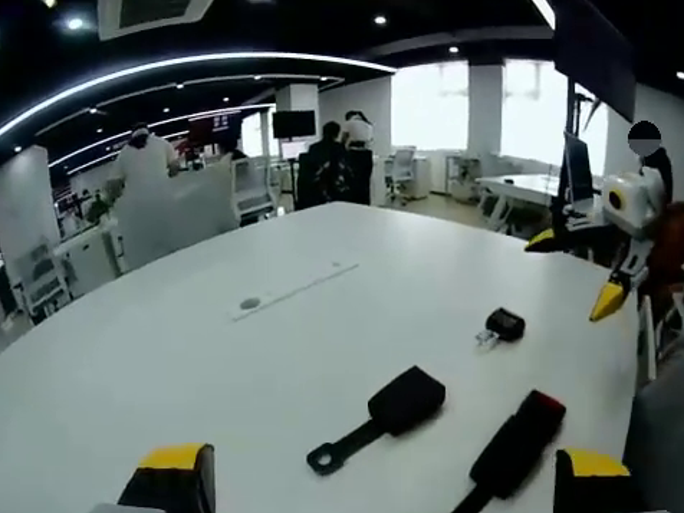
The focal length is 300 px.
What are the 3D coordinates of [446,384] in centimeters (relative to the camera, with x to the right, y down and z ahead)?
(12.2, 15.1, 32.2)

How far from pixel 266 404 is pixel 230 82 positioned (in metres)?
6.874

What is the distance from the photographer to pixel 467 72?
415.5 centimetres

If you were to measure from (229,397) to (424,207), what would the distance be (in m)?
4.208

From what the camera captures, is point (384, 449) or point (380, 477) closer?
point (380, 477)

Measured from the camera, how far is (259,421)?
11.78 inches

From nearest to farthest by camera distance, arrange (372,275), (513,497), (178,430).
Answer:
1. (513,497)
2. (178,430)
3. (372,275)

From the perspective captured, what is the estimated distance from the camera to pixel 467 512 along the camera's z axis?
171 mm

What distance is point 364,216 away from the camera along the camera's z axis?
1.070m

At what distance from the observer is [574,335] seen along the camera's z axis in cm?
36.0

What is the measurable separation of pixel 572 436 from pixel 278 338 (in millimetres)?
421

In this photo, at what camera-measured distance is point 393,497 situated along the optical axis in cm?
20.1

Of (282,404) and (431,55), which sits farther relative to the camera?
(431,55)

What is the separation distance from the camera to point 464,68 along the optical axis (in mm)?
4168

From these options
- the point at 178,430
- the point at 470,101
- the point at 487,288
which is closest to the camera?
the point at 178,430

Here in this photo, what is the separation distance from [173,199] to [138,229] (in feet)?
0.546

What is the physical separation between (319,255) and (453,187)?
4469 mm

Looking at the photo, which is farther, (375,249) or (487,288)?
(375,249)

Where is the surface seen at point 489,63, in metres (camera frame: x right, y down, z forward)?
(2.184, -3.247, 3.796)

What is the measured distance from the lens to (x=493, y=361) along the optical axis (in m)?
0.343

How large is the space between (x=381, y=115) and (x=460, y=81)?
73.67 inches

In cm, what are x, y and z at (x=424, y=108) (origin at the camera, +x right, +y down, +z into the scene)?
(141.1, -279.2, 502.2)

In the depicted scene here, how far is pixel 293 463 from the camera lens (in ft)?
0.807
